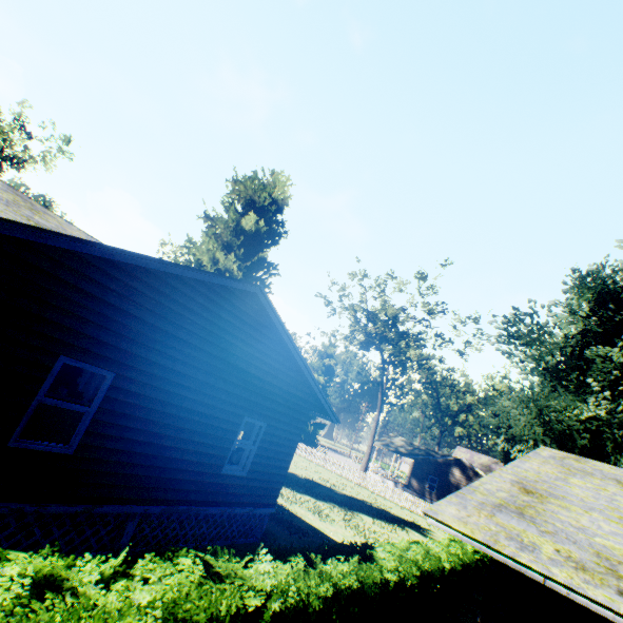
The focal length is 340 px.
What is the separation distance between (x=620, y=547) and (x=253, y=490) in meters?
8.45

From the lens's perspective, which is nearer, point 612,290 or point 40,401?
point 40,401

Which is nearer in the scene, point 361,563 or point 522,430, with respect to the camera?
point 361,563

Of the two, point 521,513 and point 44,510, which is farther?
point 44,510

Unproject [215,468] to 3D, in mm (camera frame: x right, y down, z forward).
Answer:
(-2590, 4198, 8818)

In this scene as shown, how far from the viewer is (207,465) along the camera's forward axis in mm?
8575

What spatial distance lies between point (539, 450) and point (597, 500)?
10.0ft

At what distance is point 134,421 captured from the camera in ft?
22.6

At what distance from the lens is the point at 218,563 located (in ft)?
16.2

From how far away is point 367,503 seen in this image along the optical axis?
26.1 m

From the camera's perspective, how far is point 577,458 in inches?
348

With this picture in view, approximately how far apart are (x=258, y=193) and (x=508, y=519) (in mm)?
23809

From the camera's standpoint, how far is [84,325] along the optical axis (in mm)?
5955

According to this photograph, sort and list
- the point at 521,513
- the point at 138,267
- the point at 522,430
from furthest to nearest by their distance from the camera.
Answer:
the point at 522,430 > the point at 138,267 > the point at 521,513

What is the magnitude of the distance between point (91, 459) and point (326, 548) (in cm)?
528

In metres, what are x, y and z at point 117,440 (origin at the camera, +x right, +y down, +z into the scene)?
(-3.96, 2.62, 6.66)

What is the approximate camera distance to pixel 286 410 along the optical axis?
35.8 feet

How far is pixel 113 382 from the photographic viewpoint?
6466mm

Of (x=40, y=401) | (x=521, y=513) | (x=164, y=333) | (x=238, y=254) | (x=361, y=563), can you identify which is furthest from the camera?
(x=238, y=254)

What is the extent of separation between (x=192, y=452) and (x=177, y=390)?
1.76 m

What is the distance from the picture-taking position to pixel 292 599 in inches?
200

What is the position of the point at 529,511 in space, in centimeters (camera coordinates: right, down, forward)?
(336, 311, 526)

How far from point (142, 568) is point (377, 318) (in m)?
34.0
